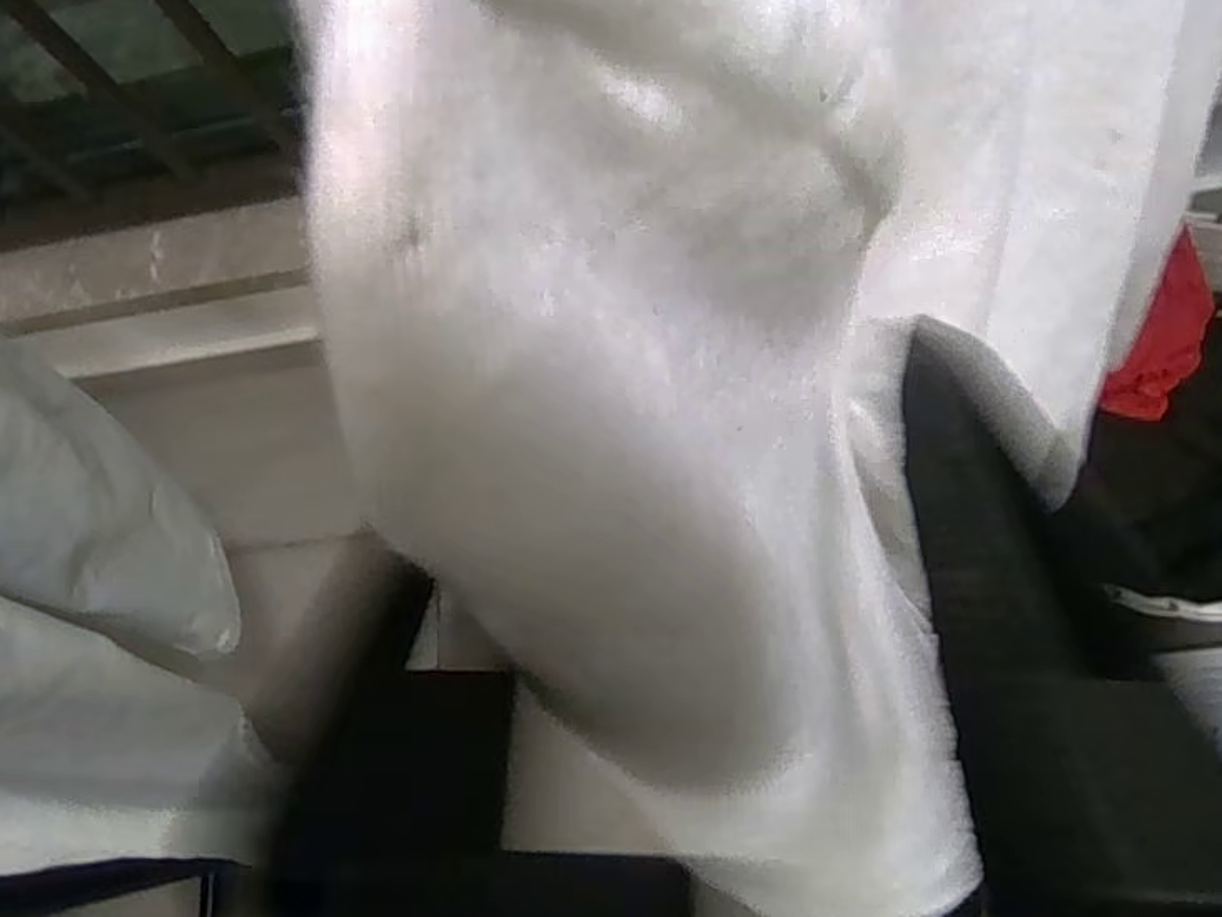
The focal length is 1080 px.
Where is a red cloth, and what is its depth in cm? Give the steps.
Location: (1164, 359)
Endpoints: (1130, 416), (1203, 273)
Span in the image = sqrt((1203 - 1130)**2 + (416 - 273)**2) = 161 px
Real span ~ 12.9 cm
Distance from the camera = focal length * real span / span in the image = 1080 * 12.9 / 161 = 86.5 cm
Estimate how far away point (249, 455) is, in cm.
134.3
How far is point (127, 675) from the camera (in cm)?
77.5
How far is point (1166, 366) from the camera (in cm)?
89.0
